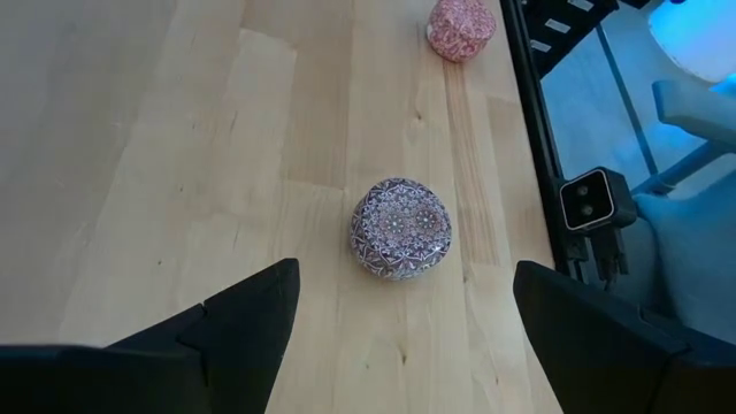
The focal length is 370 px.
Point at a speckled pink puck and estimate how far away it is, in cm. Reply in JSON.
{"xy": [461, 28], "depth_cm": 34.6}
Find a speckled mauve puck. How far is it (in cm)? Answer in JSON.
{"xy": [399, 225], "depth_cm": 23.2}
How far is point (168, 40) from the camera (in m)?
0.28
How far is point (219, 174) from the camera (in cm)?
24.6
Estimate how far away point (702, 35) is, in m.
2.42
